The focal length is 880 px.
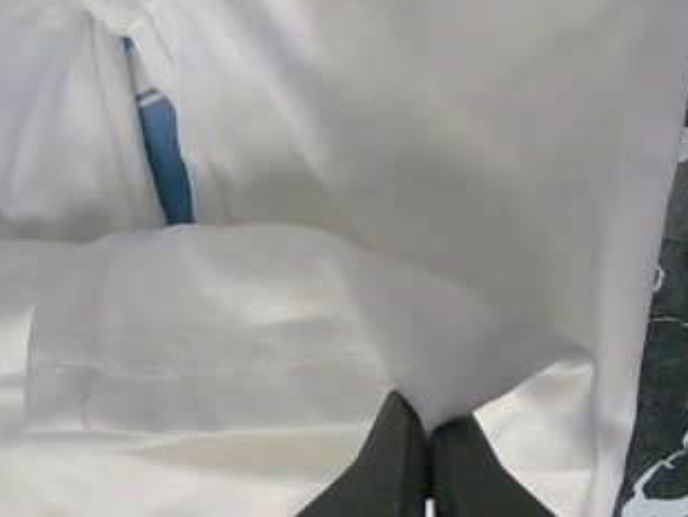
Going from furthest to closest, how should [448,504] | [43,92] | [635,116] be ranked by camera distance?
[43,92]
[635,116]
[448,504]

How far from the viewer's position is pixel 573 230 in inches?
6.88

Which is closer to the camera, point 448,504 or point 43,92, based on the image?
point 448,504

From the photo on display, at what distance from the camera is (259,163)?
18.4 centimetres

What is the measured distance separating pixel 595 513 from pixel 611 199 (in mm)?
96

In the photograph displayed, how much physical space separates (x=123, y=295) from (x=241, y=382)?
3.1 cm

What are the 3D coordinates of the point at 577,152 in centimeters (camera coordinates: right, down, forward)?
(4.6, -2.1, 16.7)

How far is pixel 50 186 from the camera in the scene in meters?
0.212

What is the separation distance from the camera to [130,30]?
0.552 feet

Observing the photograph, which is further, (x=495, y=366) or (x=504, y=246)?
(x=504, y=246)

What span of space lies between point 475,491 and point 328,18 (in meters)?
0.096

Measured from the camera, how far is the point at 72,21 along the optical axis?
18.7 centimetres

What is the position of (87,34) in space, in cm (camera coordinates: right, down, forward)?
(-5.2, -4.6, 18.8)

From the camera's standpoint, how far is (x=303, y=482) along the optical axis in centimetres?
22.2

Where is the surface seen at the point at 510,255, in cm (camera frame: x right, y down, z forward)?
(3.4, -0.1, 17.7)

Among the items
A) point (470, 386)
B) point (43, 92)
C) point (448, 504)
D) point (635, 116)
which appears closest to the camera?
point (448, 504)

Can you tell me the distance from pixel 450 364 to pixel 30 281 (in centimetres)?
11.2

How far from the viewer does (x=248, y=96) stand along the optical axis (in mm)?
174

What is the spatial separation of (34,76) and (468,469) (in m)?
0.140

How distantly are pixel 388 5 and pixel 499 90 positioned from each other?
2.5cm

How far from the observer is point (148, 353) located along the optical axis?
0.183 m

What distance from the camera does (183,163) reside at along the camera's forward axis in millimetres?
200

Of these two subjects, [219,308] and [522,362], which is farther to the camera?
[219,308]
